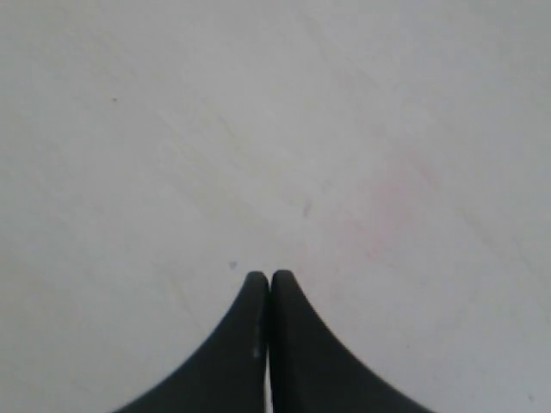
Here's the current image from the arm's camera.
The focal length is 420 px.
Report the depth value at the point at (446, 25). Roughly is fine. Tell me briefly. 23 cm or so.
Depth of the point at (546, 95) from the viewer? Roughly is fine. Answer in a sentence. It's about 24 cm away.
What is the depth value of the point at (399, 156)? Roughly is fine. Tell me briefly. Depth: 23 cm.
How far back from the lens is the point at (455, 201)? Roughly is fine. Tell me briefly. Roughly 24 cm from the viewpoint.
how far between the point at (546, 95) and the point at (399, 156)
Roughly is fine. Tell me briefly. roughly 9 cm
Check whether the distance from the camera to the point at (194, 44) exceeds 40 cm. no
